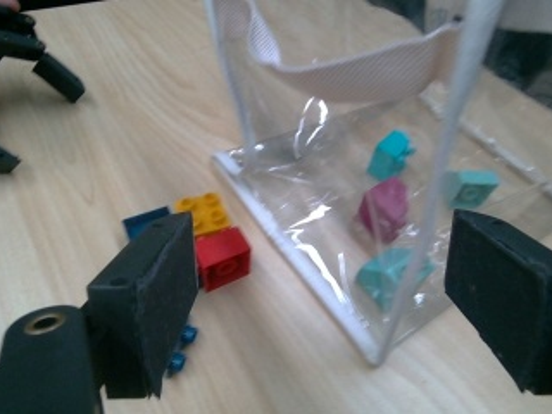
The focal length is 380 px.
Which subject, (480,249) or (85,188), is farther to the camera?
(85,188)

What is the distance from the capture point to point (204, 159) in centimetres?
31.5

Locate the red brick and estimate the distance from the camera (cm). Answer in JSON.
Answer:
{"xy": [221, 259], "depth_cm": 22.0}

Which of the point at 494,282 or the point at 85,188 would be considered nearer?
the point at 494,282

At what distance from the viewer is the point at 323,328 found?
0.230m

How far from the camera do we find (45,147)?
1.010 feet

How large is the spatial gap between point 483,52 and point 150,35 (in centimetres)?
40.9

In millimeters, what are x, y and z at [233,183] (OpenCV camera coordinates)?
(-33, -18, 294)

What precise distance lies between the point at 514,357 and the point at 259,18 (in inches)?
8.30

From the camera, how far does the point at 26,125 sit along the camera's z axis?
1.056ft

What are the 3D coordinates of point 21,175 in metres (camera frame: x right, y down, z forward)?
(-0.191, -0.024, 0.287)

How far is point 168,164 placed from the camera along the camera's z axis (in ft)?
1.009

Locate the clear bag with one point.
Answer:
(406, 130)

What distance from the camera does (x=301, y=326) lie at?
0.753ft

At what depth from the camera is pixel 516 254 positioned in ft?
0.239

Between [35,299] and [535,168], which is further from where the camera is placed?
[535,168]

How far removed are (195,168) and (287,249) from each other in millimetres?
106

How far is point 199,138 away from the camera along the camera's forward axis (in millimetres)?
330

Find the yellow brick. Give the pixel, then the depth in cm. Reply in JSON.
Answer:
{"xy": [206, 211], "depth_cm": 25.5}

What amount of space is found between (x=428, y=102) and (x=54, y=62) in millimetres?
355
